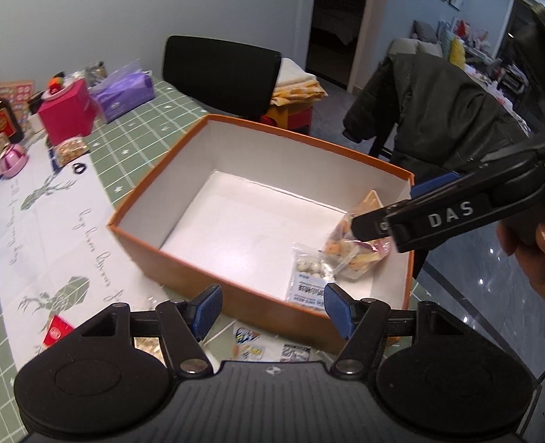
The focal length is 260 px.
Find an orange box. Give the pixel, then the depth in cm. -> (186, 269), 22.0 centimetres
